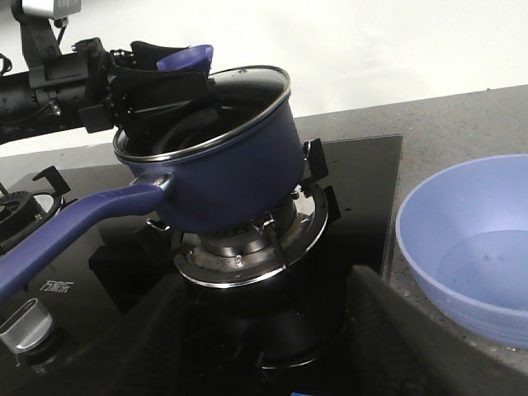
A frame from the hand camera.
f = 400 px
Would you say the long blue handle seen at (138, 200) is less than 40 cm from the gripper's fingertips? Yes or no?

Yes

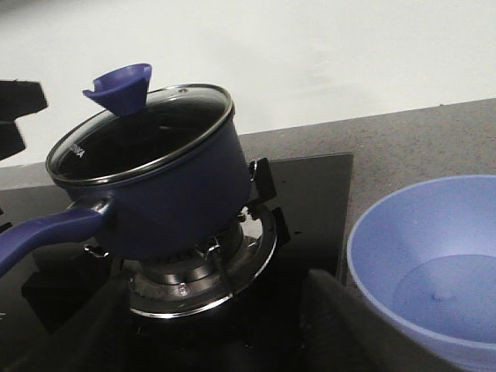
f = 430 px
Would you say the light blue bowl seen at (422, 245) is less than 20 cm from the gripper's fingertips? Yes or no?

No

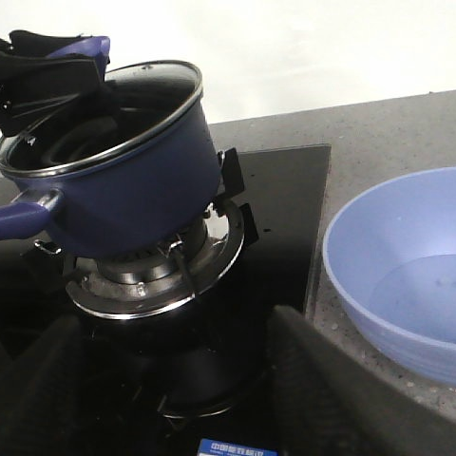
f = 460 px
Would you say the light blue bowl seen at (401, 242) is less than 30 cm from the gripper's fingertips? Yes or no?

Yes

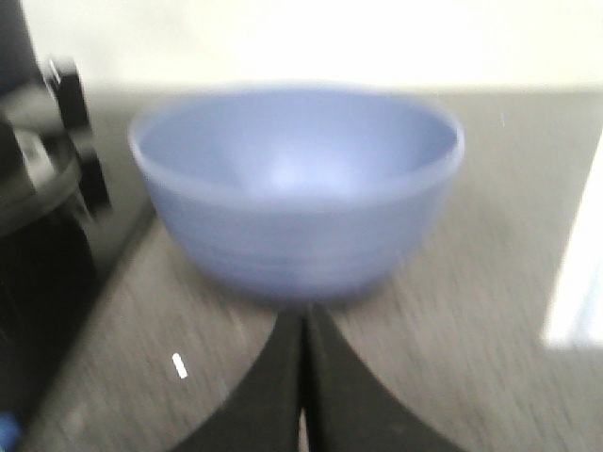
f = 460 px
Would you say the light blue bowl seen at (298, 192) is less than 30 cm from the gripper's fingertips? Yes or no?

Yes

